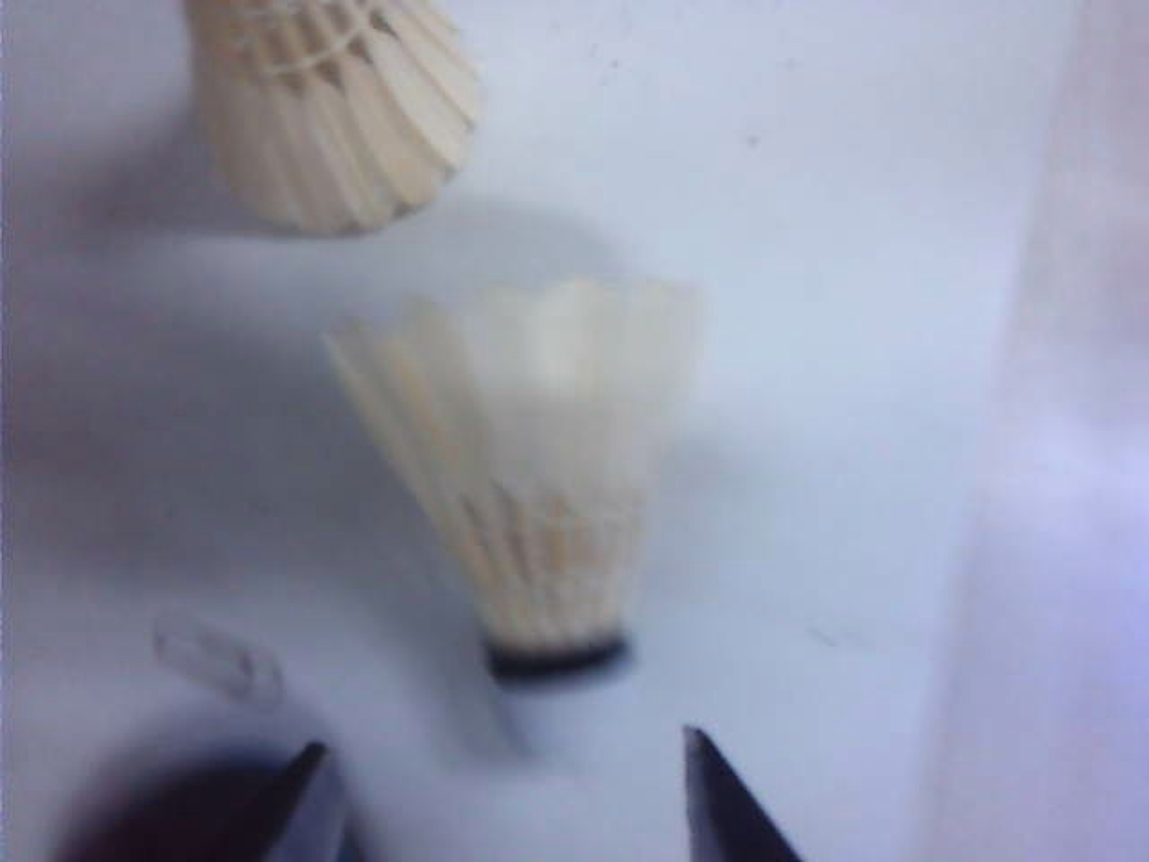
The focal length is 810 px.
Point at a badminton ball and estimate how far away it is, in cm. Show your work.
Position in the image: (342, 103)
Edges: (201, 116), (476, 116)
Size in pixels = 476 − 201 = 275 px
Actual size ≈ 5.6 cm
Depth = focal length × actual size / size in pixels = 810 × 5.6 / 275 = 16.5 cm
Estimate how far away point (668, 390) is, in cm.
17.4
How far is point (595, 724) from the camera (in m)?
0.162
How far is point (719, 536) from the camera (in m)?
0.168
